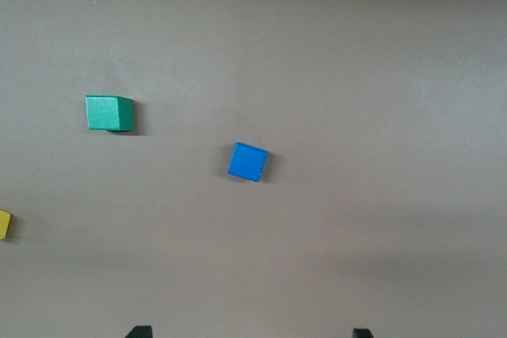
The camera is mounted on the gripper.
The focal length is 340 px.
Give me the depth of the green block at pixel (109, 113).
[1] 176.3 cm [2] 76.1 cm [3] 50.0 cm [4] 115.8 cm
3
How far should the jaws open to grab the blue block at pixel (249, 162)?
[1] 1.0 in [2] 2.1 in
2
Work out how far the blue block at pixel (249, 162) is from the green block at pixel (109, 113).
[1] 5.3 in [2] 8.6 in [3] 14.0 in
2
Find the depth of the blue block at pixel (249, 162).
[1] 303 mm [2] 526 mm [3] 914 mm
2
